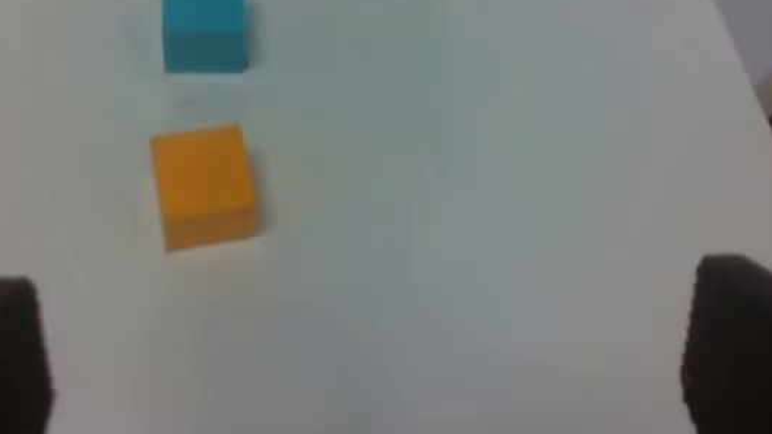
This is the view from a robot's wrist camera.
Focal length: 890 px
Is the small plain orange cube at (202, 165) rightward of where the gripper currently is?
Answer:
no
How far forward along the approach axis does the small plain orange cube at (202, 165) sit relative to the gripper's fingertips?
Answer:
Estimated 9.6 inches.
